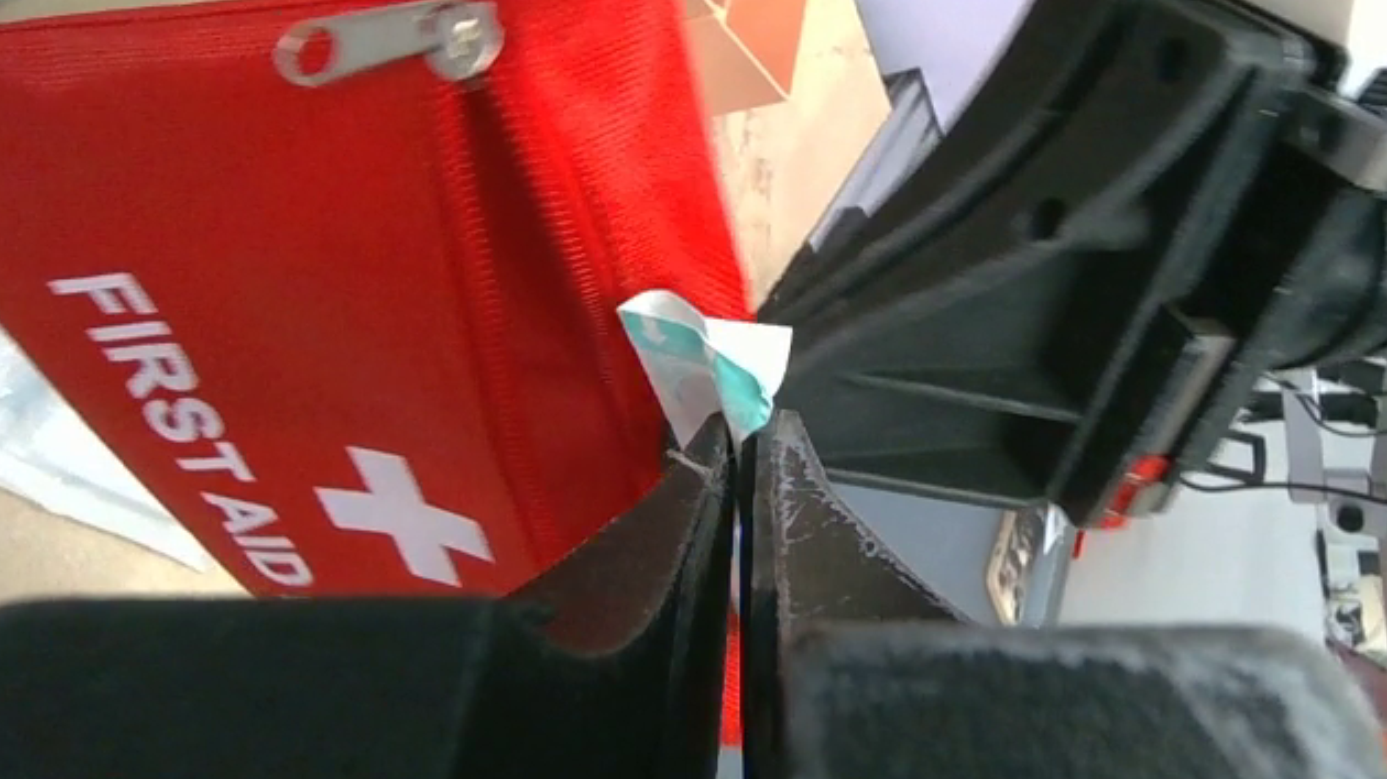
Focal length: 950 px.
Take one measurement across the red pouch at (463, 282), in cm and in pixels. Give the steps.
True span ≈ 12.1 cm
Edges: (9, 331), (733, 254)
Apparent span = sqrt((733 - 9)^2 + (331 - 254)^2) = 728 px
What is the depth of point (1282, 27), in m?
0.15
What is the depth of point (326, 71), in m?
0.12
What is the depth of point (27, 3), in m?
0.27
